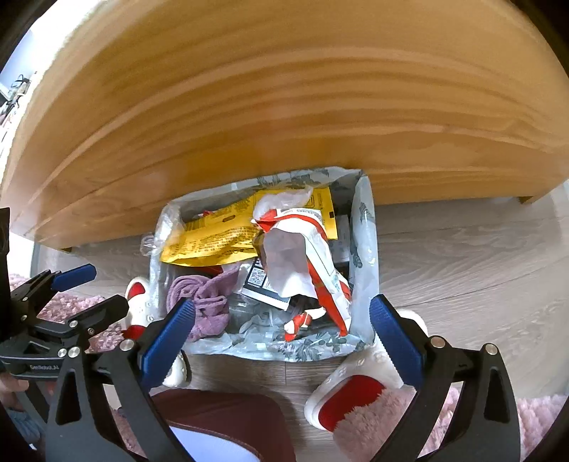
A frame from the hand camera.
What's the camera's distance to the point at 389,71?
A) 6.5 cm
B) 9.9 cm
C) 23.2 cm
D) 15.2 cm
B) 9.9 cm

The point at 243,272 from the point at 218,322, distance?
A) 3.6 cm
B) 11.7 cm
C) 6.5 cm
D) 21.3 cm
C) 6.5 cm

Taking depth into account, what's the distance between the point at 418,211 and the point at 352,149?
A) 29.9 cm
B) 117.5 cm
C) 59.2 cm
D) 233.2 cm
A) 29.9 cm

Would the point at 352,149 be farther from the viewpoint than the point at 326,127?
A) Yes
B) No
A) Yes

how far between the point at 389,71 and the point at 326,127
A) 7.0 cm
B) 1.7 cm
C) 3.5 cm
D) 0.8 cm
A) 7.0 cm

